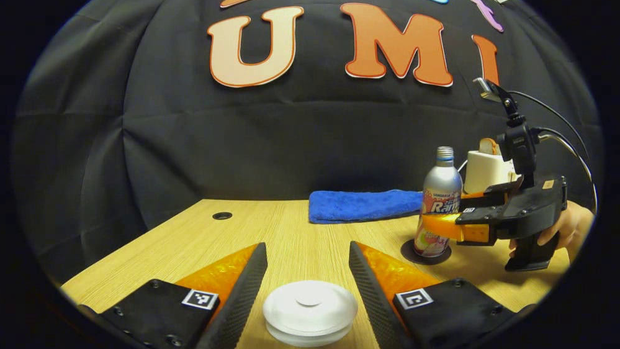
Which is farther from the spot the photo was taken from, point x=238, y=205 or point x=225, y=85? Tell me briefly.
Point x=238, y=205 sits farther back.
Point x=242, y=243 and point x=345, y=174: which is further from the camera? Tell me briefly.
point x=345, y=174
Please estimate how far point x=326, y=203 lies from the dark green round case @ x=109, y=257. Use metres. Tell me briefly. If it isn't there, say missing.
missing
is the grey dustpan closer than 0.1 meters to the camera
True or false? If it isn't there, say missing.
missing
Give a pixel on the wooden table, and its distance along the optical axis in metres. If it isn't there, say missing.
x=290, y=235, 0.413 meters
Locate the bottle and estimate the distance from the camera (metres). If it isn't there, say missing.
x=441, y=197, 0.242 meters
